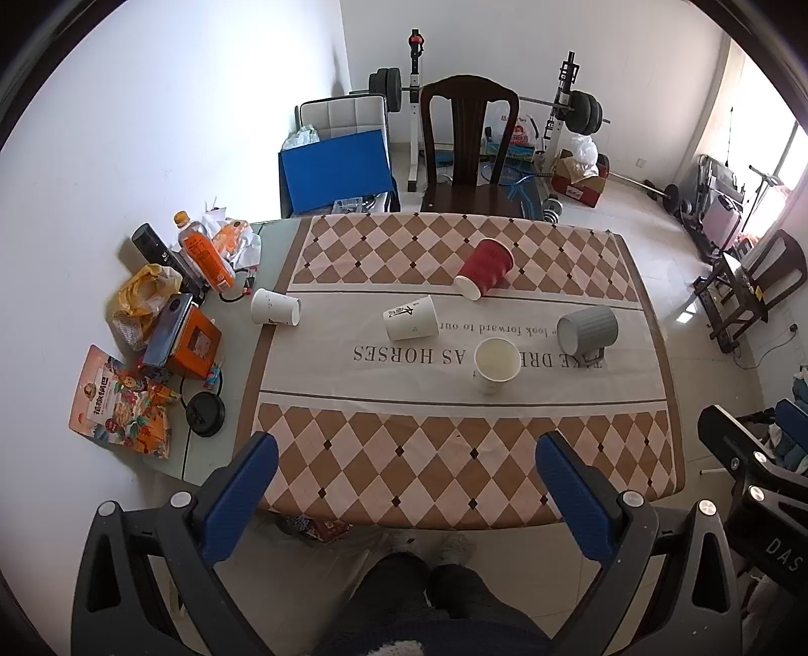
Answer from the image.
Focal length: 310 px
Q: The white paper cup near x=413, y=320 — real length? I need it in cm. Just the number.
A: 9.2
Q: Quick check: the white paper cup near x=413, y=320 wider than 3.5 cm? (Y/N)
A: Y.
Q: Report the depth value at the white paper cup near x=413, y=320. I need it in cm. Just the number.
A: 53.5
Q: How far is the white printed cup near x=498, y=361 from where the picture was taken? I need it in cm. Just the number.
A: 47.7
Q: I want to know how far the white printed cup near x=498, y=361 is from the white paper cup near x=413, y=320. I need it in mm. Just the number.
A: 160
